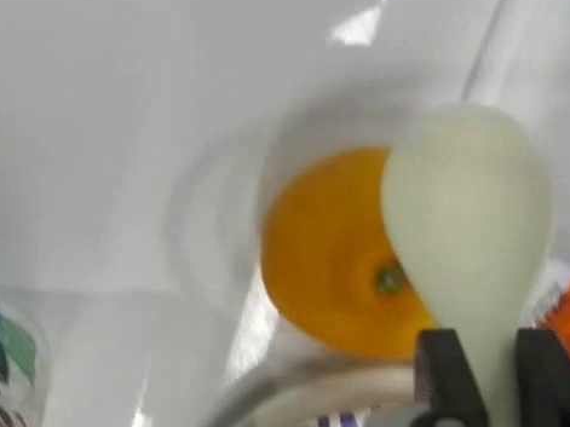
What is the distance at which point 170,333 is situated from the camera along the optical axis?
12.32 inches

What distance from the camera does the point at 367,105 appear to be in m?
0.297

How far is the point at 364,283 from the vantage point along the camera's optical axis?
9.82 inches

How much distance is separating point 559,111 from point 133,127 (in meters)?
0.143

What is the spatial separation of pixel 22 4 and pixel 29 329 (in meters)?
0.107

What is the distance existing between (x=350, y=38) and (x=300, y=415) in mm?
129

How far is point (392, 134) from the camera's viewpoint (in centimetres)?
30.0

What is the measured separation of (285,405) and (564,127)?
0.137 meters

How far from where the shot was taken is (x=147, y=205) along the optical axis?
0.301 meters

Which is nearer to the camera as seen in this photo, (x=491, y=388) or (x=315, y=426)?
(x=491, y=388)

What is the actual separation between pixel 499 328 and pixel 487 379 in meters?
0.011

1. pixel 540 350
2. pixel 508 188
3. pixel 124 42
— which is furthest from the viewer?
pixel 124 42

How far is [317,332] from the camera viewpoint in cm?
26.6

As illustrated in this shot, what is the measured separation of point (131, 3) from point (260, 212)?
0.078 m

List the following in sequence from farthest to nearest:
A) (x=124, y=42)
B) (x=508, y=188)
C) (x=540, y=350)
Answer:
(x=124, y=42), (x=508, y=188), (x=540, y=350)

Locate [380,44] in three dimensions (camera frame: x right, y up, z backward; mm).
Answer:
(31, 55, -292)

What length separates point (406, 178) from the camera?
189 mm

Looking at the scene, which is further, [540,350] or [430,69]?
[430,69]

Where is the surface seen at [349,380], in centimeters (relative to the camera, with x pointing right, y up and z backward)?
(2.3, -5.9, -31.0)

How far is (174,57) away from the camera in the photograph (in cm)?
29.0

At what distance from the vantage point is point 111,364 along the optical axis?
31.4cm

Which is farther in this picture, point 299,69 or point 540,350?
point 299,69

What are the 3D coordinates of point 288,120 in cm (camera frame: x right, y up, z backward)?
(0.2, 3.0, -29.7)
